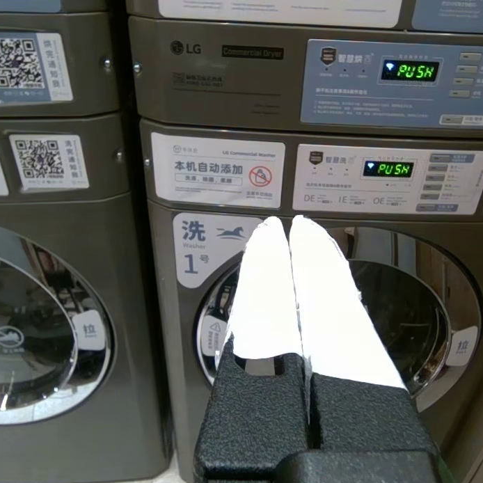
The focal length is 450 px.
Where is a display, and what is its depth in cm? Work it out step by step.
Pixel: (401, 70)
Opposite edges: (383, 70), (437, 72)
Size in pixels = √((437 − 383)² + (72 − 70)²) = 54 px
Actual size ≈ 6.6 cm
Depth = focal length × actual size / size in pixels = 450 × 6.6 / 54 = 55.0 cm
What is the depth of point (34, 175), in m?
0.656
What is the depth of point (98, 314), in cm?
82.5
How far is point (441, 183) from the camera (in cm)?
63.4
